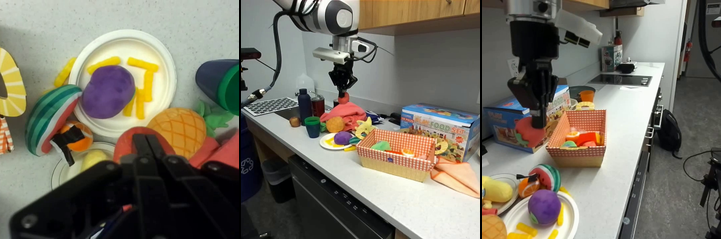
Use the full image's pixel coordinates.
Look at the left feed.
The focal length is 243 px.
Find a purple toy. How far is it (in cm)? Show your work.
Location: (108, 91)
Endpoints: (95, 118), (122, 67)
Span in the image = √((122 − 95)² + (118 − 67)²) = 58 px
Real span ≈ 8.1 cm
Depth = focal length × real span / span in the image = 243 × 8.1 / 58 = 33.9 cm
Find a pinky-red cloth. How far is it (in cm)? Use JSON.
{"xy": [237, 154], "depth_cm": 43.3}
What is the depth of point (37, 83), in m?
0.376
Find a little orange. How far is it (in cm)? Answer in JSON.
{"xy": [80, 143], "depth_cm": 36.7}
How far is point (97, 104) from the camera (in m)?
0.338
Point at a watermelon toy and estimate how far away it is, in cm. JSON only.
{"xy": [46, 116], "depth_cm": 33.4}
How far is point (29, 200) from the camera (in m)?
0.454
